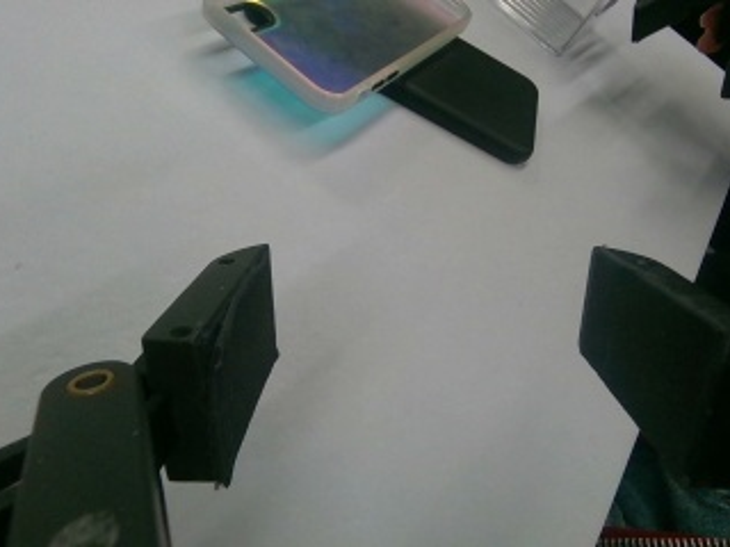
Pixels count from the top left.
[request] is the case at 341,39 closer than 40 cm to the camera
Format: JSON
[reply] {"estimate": true}
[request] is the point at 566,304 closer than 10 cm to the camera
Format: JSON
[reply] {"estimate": false}
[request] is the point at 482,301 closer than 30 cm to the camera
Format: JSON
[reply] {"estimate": true}
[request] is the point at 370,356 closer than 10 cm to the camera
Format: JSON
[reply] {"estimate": false}
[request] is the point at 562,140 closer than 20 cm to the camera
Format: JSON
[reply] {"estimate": false}
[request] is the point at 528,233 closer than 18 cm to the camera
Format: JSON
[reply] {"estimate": false}
